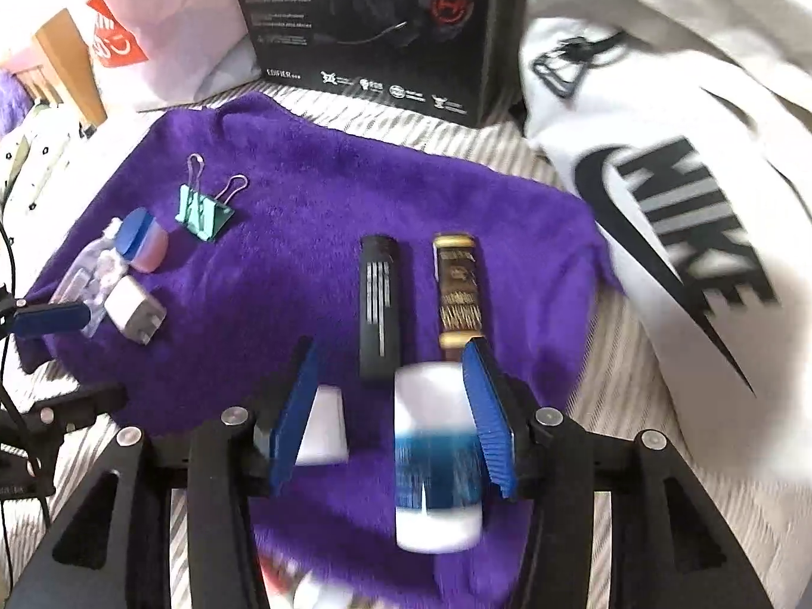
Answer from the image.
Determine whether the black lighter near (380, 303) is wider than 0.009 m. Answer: yes
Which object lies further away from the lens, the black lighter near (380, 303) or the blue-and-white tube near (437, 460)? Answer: the black lighter
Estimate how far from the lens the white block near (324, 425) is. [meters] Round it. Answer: 0.14 m
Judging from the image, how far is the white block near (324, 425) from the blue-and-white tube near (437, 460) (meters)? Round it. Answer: 0.05 m
